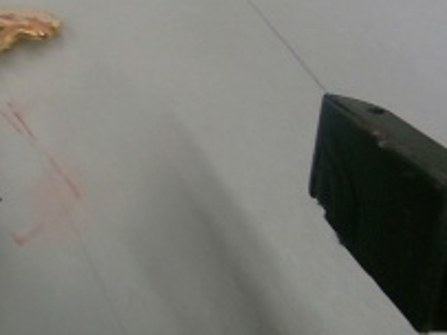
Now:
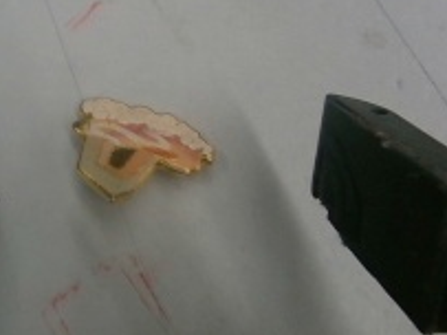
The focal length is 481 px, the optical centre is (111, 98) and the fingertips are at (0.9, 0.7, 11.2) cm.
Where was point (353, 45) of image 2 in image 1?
out of view
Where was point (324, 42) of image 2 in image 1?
out of view
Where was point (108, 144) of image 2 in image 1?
out of view
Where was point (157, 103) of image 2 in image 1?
[24, 3]
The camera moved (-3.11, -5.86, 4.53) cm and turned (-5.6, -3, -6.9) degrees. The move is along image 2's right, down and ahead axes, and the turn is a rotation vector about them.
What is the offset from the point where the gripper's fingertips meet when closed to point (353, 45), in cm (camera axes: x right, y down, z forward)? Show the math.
Same point in image 1: out of view, so can't triangulate
Depth by eye ≈ 13.8 cm
Right of the camera = (x - centre x) * depth / focal length = (353 - 111) * 13.8 / 481 = 6.9 cm
Down from the camera = (y - centre y) * depth / focal length = (45 - 98) * 13.8 / 481 = -1.5 cm
Offset = (right, down, depth) - fingertips = (6.9, -1.5, 13.8) - (0.9, 0.7, 11.2) = (6.0, -2.2, 2.6) cm
Between the fingers? no
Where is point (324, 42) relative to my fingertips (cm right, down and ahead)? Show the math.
Same point in image 1: out of view, so can't triangulate
Depth by eye ≈ 13.9 cm
Right of the camera = (x - centre x) * depth / focal length = (324 - 111) * 13.9 / 481 = 6.2 cm
Down from the camera = (y - centre y) * depth / focal length = (42 - 98) * 13.9 / 481 = -1.6 cm
Offset = (right, down, depth) - fingertips = (6.2, -1.6, 13.9) - (0.9, 0.7, 11.2) = (5.3, -2.3, 2.7) cm
Between the fingers? no
